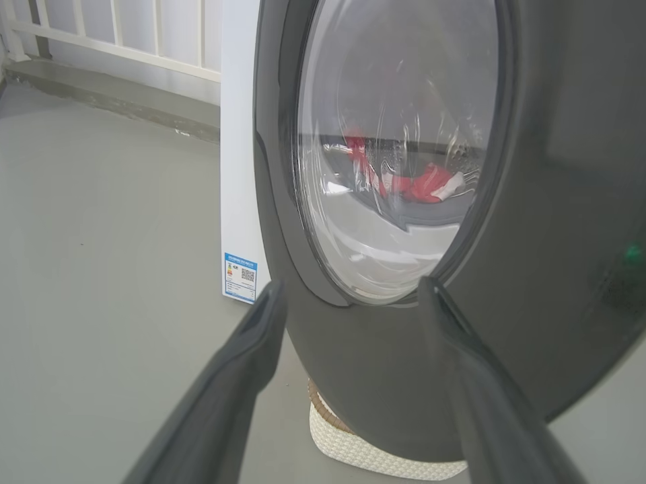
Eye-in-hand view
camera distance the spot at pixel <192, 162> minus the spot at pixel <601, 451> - 53.8 cm
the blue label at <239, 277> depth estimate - 65.2 cm
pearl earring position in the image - no pearl earring in this image
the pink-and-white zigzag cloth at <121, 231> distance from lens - no pink-and-white zigzag cloth in view
